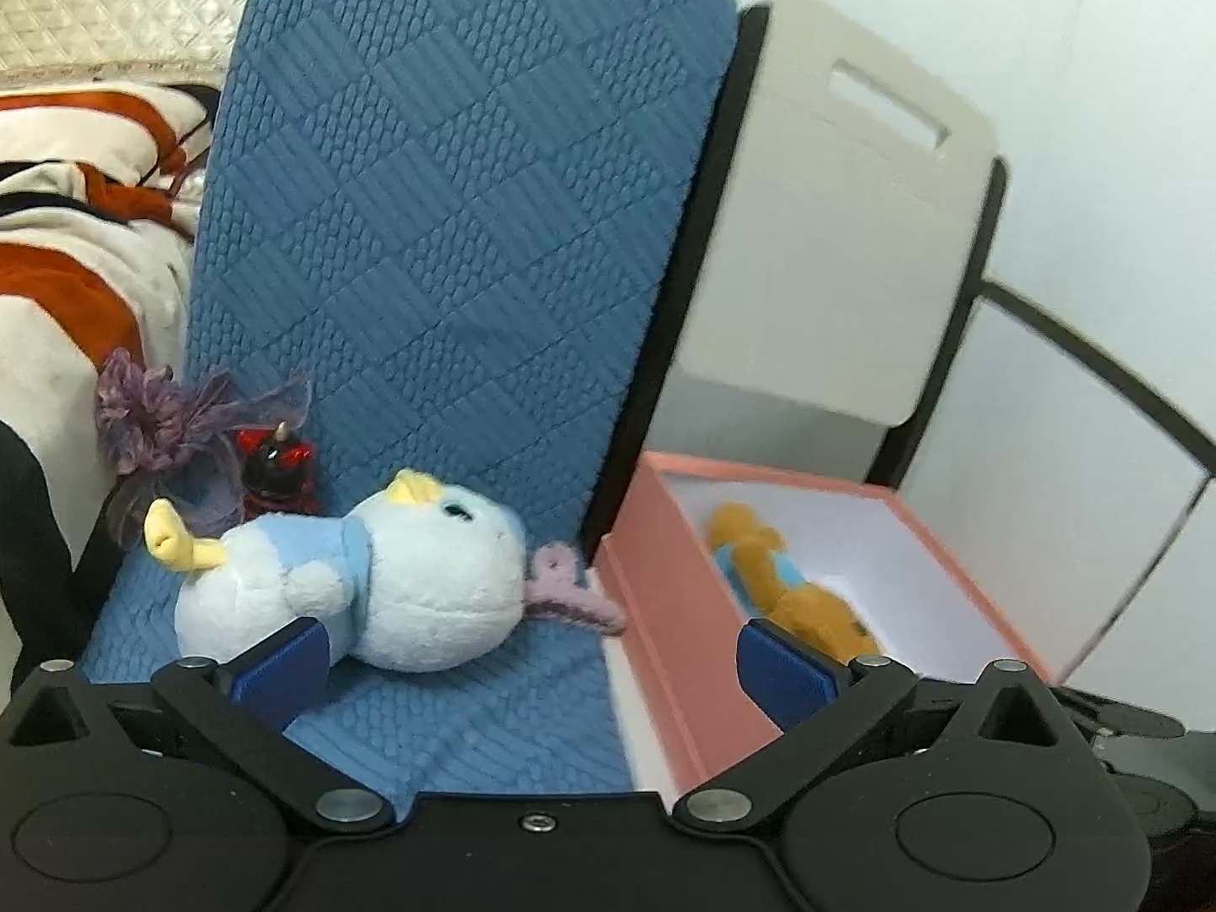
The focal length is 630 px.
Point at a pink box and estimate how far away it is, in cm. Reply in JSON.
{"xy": [667, 614], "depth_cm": 45.6}
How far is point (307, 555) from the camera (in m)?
0.345
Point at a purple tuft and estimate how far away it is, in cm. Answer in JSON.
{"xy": [160, 418], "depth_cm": 43.7}
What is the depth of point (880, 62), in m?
0.413
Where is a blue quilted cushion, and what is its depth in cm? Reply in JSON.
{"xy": [456, 275], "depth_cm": 46.0}
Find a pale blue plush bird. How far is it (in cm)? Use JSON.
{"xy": [372, 580], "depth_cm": 36.4}
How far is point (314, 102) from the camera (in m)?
0.377
